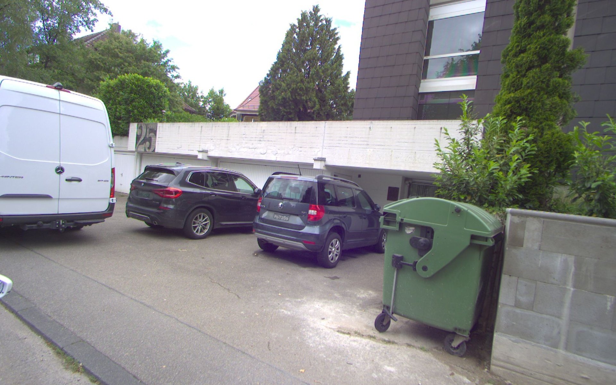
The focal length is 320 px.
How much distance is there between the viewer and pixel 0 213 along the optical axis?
4.75m

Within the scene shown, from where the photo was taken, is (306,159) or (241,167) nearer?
(306,159)

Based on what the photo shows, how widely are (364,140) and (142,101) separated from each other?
12.0m

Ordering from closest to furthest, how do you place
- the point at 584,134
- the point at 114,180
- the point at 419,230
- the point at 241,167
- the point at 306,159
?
1. the point at 419,230
2. the point at 584,134
3. the point at 114,180
4. the point at 306,159
5. the point at 241,167

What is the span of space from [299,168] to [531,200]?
25.3 ft

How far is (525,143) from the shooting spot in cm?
406

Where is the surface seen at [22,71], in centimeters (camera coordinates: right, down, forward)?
(-1417, -616, 1566)

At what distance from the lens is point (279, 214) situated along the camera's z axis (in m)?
6.02

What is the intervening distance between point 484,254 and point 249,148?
31.8ft

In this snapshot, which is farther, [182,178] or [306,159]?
[306,159]

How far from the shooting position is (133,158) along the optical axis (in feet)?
54.0

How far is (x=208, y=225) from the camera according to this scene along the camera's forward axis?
7.47 meters

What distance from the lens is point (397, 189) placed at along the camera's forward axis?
1093 cm

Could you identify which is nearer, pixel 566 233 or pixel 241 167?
pixel 566 233

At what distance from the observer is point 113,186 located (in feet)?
20.2

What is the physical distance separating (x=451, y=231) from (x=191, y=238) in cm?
595

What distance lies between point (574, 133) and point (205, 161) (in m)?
12.4

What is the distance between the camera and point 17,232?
20.3 feet

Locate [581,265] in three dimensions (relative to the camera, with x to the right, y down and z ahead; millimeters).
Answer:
(2164, 493, 2518)

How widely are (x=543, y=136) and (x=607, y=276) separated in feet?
8.14

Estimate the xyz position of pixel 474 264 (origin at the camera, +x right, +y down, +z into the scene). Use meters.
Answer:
(1.50, 0.55, 2.88)

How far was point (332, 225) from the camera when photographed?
19.3 ft

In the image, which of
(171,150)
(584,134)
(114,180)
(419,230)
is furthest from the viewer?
(171,150)
